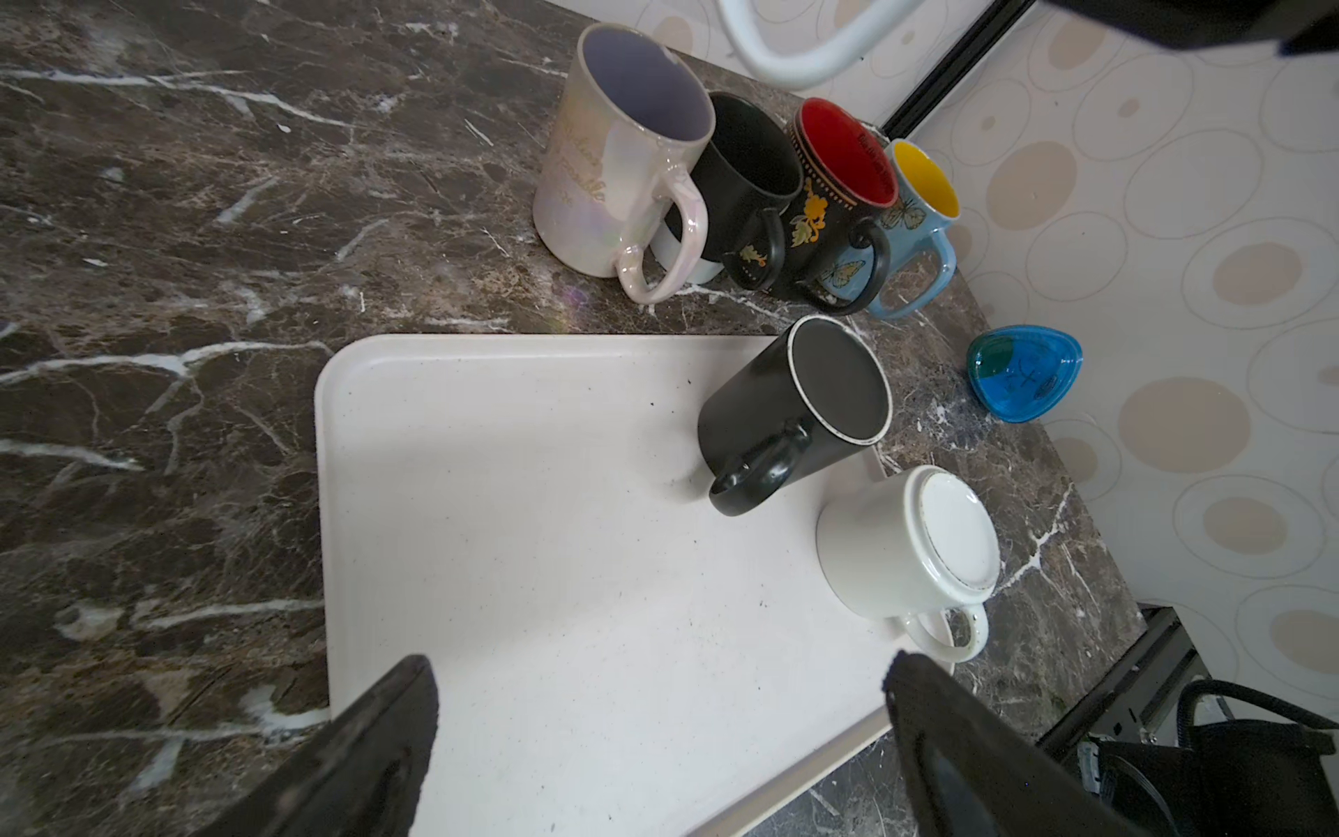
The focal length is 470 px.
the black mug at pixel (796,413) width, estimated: 7.3 cm
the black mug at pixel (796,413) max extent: 12.4 cm
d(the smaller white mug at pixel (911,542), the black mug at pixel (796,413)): 10.4 cm
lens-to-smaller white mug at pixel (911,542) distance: 27.6 cm
